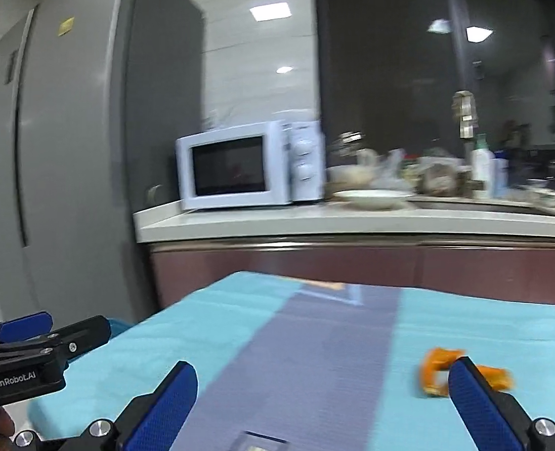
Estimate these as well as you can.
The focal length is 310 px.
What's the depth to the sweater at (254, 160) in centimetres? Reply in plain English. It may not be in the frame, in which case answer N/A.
N/A

